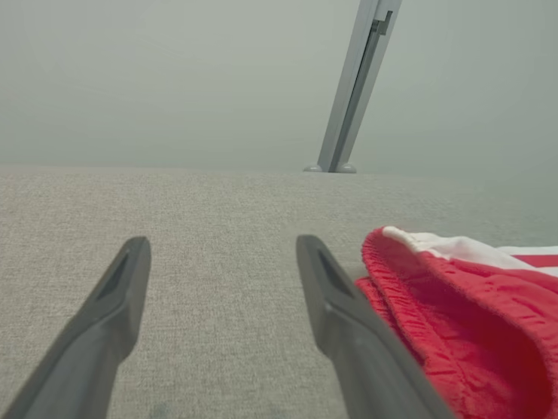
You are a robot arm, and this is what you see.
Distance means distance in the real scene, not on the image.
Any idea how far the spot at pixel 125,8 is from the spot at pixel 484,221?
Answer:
51.2 cm.
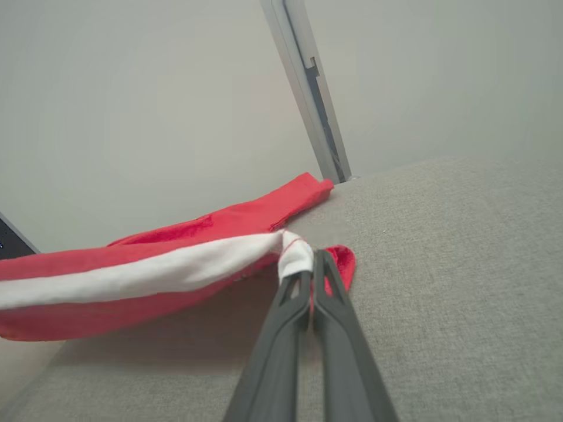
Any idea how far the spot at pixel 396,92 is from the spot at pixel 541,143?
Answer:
34.0 cm.
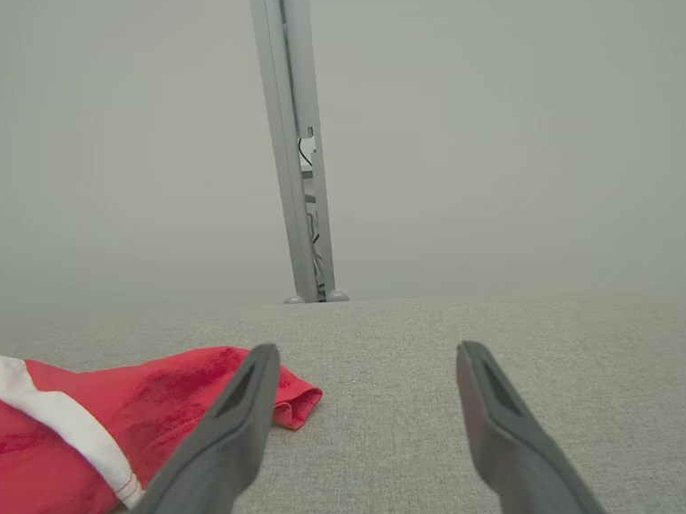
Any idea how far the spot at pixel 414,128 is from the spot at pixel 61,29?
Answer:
49.6 cm.
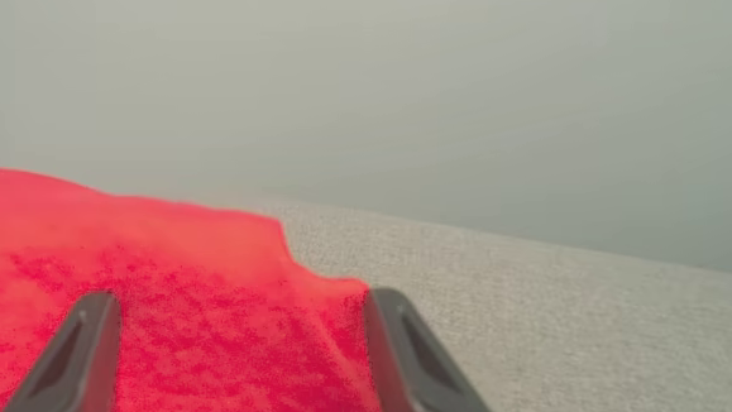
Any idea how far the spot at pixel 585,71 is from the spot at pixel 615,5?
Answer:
5.5 cm.
